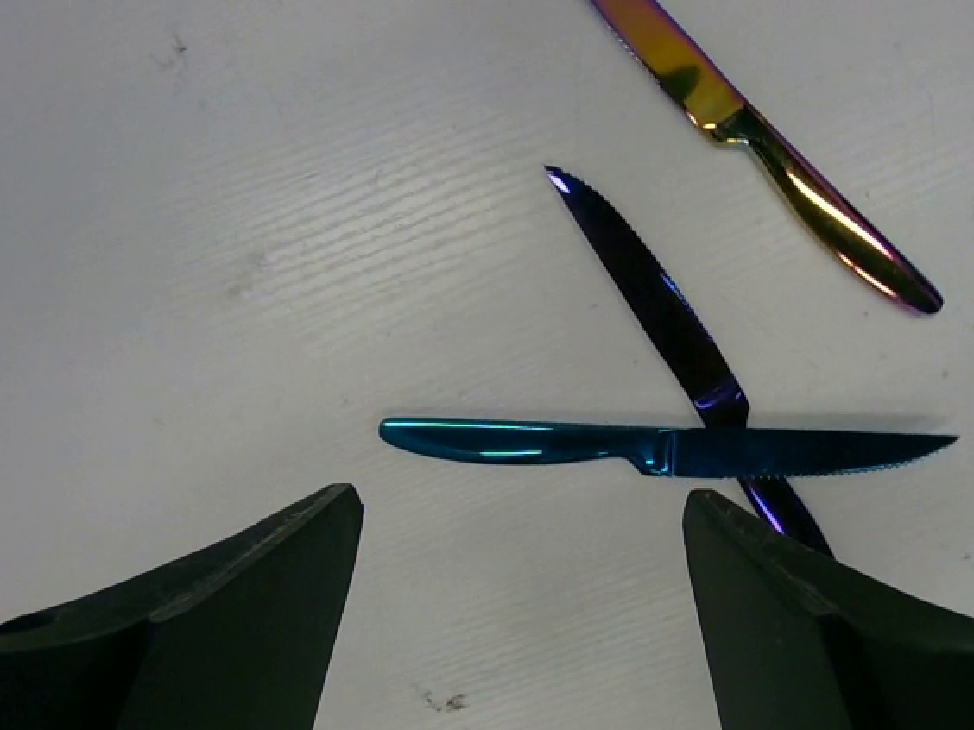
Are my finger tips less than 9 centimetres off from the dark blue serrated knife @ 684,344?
No.

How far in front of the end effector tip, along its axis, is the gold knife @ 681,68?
Approximately 173 millimetres.

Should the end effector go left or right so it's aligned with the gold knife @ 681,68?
Right.

